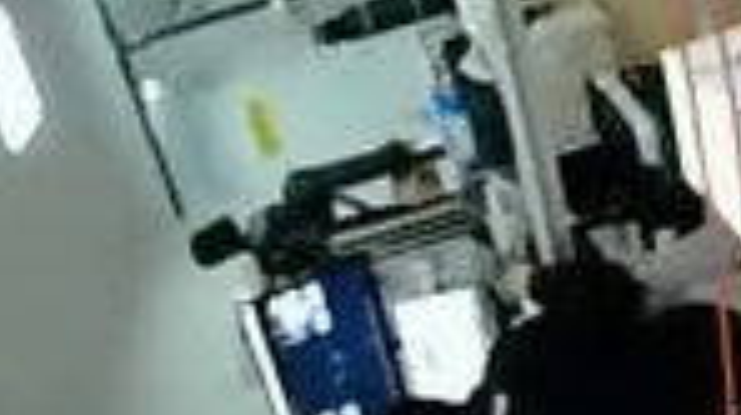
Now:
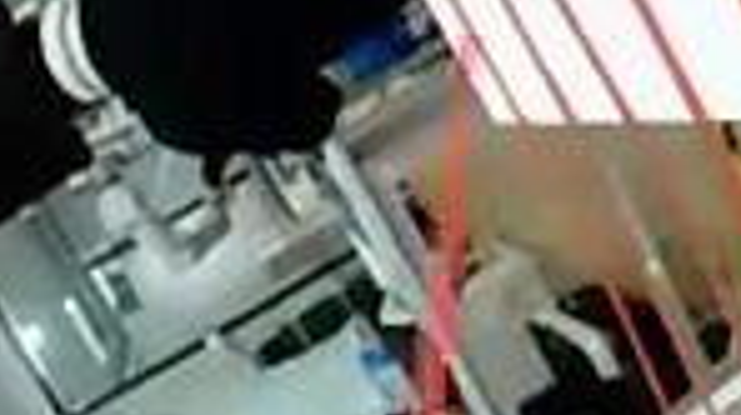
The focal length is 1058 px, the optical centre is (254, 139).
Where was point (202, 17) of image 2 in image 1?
out of view
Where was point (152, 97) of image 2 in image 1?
out of view
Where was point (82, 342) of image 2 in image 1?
out of view
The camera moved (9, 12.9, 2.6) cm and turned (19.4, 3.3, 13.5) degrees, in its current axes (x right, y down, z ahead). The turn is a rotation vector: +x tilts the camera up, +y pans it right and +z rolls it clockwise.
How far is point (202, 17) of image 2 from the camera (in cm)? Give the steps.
In image 1: out of view, so can't triangulate
Depth ≈ 143.3 cm
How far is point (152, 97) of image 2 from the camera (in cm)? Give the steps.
In image 1: out of view, so can't triangulate
Depth ≈ 147.1 cm
